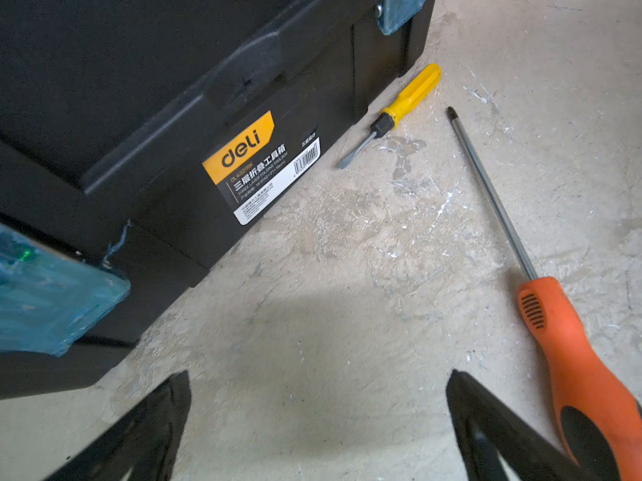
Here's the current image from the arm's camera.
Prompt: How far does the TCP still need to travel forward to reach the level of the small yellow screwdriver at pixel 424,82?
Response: 20.3 centimetres

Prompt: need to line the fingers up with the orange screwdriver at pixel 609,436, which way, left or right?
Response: right

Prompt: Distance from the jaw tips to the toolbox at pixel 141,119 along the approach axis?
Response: 5.6 centimetres

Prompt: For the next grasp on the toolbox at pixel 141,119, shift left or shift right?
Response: left

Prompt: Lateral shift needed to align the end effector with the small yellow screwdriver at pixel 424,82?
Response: right by 9.0 centimetres

